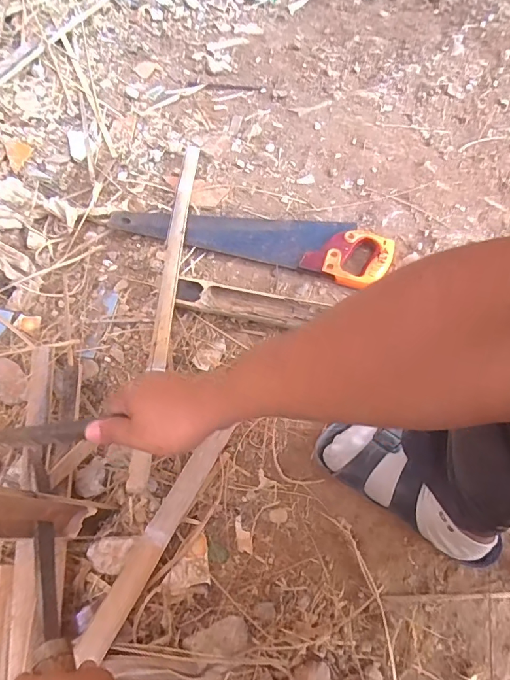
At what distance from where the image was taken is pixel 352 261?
81.4cm

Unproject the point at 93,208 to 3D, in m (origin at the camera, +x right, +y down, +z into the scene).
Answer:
(-0.322, -0.261, 0.857)

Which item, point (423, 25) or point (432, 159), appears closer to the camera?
point (432, 159)

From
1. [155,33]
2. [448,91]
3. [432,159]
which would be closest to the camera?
[432,159]

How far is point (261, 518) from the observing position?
0.602 m

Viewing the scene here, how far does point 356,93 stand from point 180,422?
3.522 feet

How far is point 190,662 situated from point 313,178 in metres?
0.852

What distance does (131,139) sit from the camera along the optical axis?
3.186ft

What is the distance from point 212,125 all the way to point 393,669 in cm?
106.9

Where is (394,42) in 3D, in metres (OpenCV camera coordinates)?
(0.393, -0.837, 1.215)

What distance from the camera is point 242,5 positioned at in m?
1.288

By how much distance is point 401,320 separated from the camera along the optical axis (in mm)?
251

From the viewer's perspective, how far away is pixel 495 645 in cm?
56.0

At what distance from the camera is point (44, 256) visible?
82.2 cm

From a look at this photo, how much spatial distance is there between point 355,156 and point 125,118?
1.779 ft

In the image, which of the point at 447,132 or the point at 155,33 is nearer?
the point at 447,132

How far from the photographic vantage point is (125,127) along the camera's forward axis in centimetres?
98.8

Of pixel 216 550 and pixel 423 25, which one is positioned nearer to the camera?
pixel 216 550

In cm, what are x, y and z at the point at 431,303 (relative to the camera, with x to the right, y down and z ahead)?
(9.9, -2.0, 24.3)

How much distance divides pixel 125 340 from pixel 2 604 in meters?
0.378

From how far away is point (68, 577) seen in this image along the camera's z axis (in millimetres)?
555

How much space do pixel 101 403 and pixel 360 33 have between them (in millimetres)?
1262

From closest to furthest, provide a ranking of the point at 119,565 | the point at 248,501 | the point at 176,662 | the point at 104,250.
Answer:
the point at 176,662
the point at 119,565
the point at 248,501
the point at 104,250
